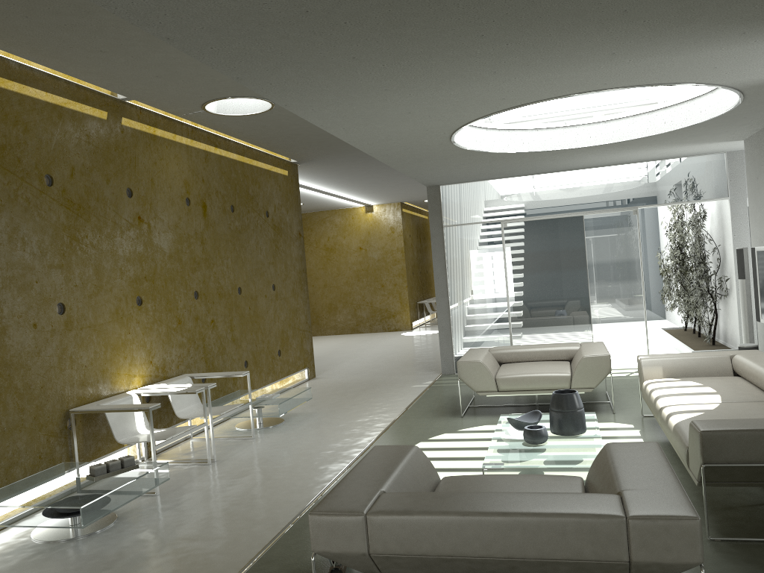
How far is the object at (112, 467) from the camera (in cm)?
453.8
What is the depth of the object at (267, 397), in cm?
700.1
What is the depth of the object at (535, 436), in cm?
479.6
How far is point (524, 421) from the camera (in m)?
5.128
